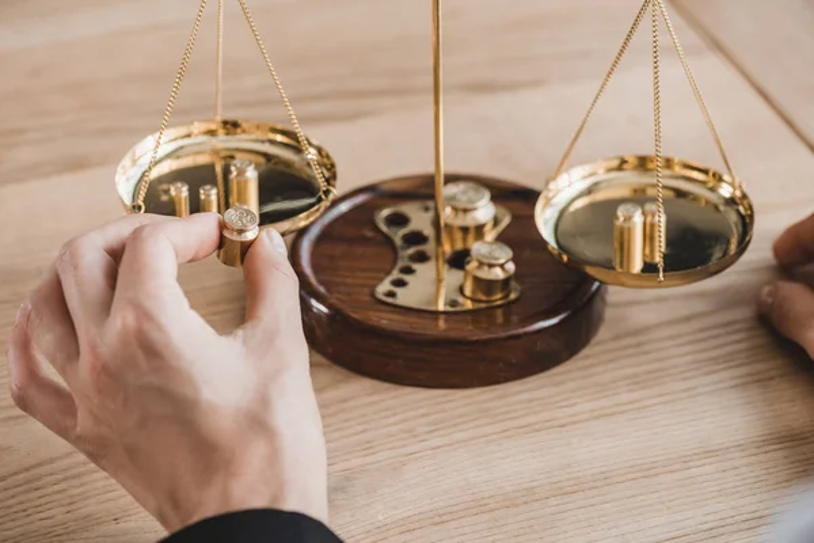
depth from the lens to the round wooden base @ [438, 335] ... 72.0cm.
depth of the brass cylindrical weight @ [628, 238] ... 74.3cm.
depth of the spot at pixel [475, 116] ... 89.5cm.
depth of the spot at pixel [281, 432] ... 59.4cm.
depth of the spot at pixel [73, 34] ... 97.2cm.
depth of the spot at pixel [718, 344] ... 75.2cm.
